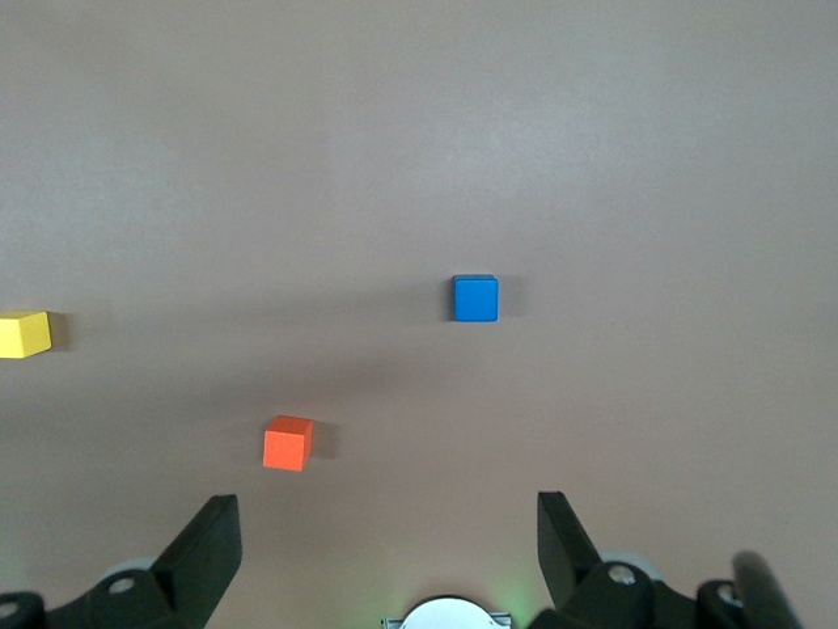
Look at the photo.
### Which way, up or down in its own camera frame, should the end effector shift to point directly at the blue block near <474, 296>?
Go up to aim at the blue block near <474, 296>.

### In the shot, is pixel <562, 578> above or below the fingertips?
Pixel <562, 578> appears below the fingertips in the shot.

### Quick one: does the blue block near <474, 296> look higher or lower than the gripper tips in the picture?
In the picture, the blue block near <474, 296> appears higher than the gripper tips.

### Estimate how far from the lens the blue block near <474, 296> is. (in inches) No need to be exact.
Maybe 23 inches.

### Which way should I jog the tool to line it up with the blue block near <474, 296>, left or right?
Right!

